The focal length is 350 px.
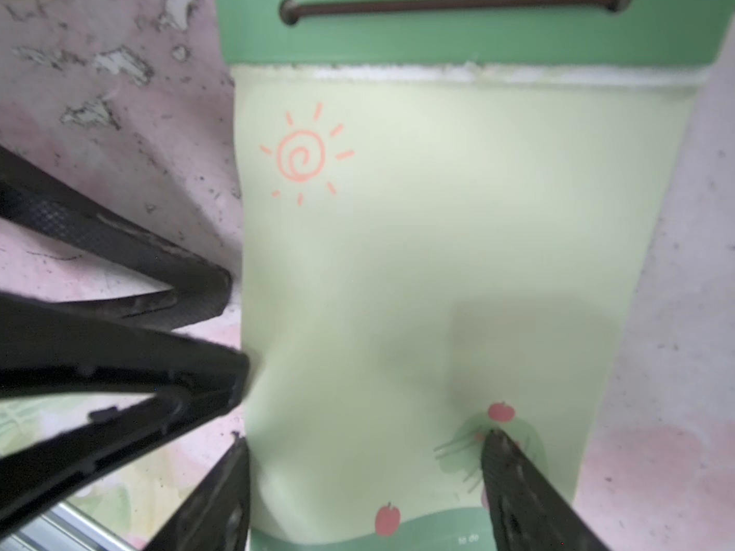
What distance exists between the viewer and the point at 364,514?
3.94 inches

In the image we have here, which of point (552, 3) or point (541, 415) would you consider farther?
point (541, 415)

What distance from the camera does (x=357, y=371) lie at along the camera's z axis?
0.091 meters

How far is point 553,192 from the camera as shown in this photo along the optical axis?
74 mm

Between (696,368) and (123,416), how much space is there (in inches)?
5.46

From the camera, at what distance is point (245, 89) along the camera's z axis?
0.244 ft

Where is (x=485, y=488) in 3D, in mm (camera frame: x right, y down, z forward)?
(33, 55, 100)

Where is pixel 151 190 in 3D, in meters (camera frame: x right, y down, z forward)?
(-0.067, -0.025, 0.107)

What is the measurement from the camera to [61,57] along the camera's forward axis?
98 mm

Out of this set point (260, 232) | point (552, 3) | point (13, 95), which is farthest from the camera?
point (13, 95)

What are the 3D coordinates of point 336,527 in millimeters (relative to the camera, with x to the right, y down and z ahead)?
(-8, 64, 100)

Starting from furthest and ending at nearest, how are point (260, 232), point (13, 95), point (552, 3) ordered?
1. point (13, 95)
2. point (260, 232)
3. point (552, 3)

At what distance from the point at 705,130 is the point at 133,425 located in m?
0.136

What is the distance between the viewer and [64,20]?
0.094 meters

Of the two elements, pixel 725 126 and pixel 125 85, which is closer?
pixel 725 126

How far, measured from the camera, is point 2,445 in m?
0.167

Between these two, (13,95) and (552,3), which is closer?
(552,3)

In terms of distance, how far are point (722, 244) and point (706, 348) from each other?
0.026 meters

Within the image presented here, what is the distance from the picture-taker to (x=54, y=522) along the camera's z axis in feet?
0.584

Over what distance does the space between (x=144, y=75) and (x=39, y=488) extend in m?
0.094

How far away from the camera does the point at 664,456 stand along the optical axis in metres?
0.103

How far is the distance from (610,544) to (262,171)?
0.150 meters
